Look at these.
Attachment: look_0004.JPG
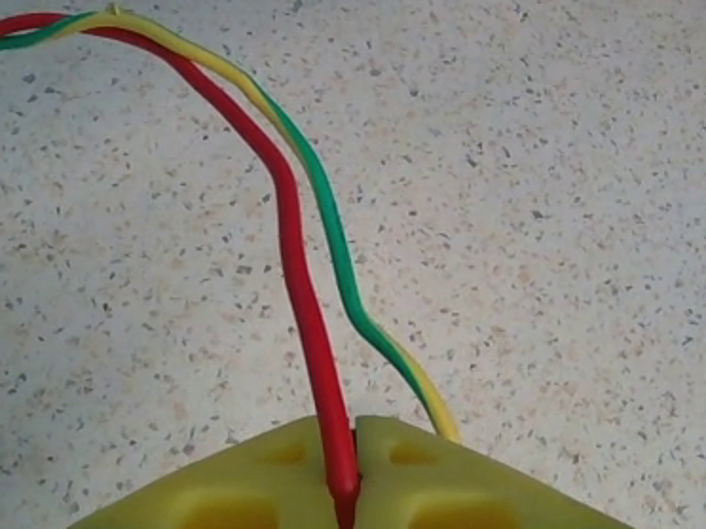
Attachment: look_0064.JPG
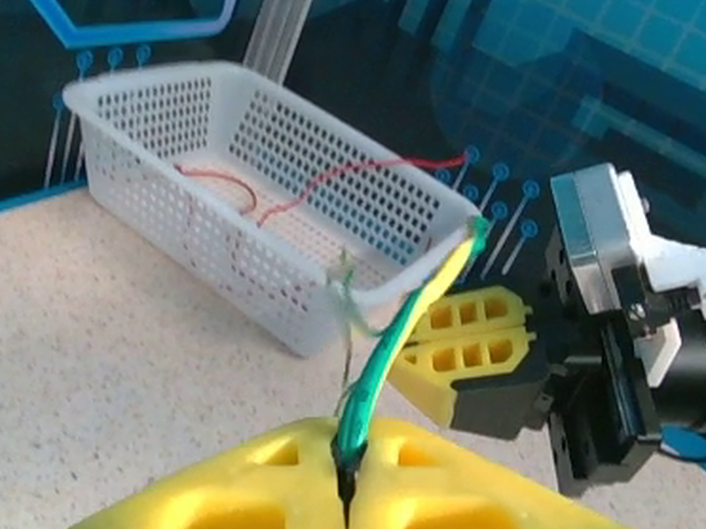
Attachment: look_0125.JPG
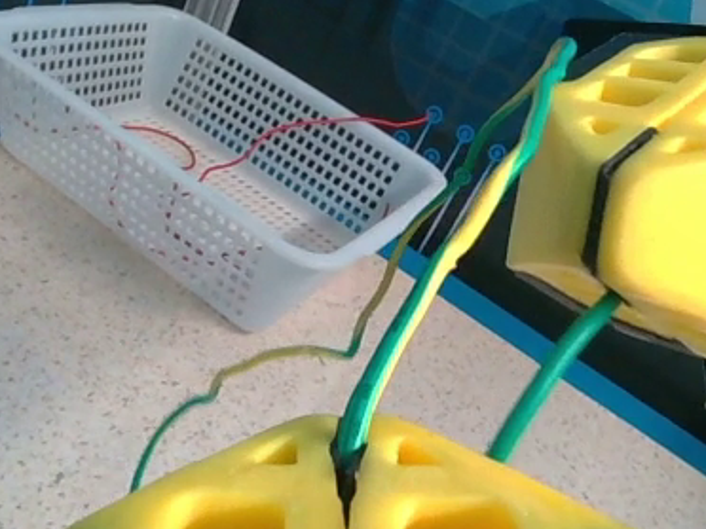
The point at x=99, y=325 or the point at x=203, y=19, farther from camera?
the point at x=203, y=19
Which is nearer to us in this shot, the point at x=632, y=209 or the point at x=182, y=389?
the point at x=632, y=209
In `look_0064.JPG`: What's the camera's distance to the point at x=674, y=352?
~28.7 cm
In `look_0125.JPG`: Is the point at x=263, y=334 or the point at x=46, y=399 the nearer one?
the point at x=46, y=399
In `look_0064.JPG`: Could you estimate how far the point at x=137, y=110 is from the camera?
~71.6 cm
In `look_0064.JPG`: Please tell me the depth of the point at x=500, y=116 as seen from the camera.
~76.7 cm
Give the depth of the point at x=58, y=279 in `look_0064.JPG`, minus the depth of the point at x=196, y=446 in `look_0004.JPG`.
37.7 cm
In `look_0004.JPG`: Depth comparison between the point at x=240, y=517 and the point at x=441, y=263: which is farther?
the point at x=441, y=263
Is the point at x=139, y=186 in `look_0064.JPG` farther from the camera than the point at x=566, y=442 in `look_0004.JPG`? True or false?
true
